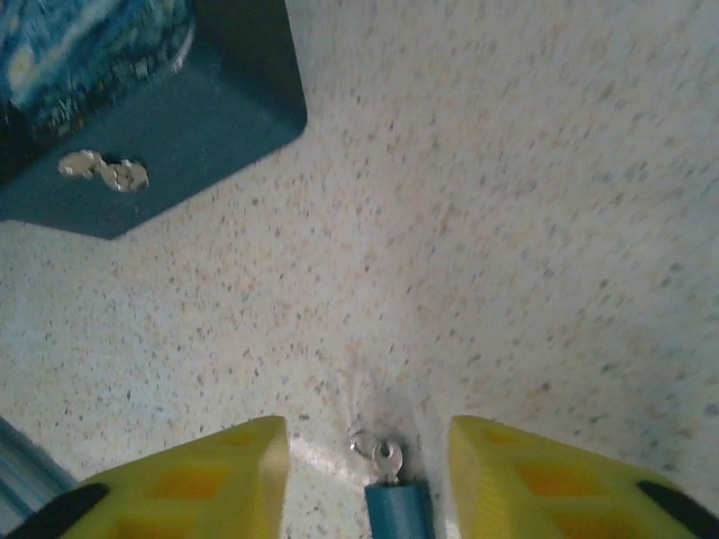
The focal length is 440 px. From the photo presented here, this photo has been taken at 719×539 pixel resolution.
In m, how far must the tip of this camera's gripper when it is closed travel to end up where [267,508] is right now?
0.025

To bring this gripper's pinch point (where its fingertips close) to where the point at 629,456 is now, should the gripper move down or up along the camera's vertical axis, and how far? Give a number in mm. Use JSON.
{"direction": "down", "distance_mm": 23}

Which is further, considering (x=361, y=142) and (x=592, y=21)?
(x=361, y=142)

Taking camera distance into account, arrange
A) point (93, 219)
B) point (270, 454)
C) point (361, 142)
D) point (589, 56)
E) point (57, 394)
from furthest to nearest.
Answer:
point (57, 394)
point (93, 219)
point (361, 142)
point (589, 56)
point (270, 454)

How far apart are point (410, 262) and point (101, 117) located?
138 mm

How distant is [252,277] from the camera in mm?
222

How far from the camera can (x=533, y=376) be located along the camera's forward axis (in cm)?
15.5

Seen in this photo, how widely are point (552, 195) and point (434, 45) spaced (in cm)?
8.7

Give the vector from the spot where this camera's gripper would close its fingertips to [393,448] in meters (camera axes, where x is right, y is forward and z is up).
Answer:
(0.012, 0.081, -0.035)

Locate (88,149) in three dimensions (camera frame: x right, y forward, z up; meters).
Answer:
(-0.119, 0.189, 0.054)

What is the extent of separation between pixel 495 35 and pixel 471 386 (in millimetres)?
142

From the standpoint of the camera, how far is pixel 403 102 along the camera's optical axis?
19.5cm

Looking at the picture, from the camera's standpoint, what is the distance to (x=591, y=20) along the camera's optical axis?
0.531 feet

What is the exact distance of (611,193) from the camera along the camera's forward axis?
151mm

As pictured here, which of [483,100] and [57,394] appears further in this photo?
[57,394]

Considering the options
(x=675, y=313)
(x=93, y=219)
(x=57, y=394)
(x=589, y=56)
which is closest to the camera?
(x=675, y=313)

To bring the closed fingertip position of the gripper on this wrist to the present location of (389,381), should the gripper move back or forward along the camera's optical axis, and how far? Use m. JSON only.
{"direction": "forward", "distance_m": 0.087}

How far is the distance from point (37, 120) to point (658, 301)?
10.27 inches

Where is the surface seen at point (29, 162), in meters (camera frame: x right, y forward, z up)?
(-0.148, 0.195, 0.050)

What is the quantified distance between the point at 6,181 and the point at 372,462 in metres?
0.209

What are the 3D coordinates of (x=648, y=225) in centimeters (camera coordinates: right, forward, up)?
(9.5, 14.5, 1.6)

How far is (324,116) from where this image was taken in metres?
0.215

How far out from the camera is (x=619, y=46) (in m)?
0.156

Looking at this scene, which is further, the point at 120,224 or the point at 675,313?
the point at 120,224

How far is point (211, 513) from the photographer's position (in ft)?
0.188

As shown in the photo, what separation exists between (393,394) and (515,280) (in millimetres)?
66

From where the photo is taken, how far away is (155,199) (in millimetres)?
244
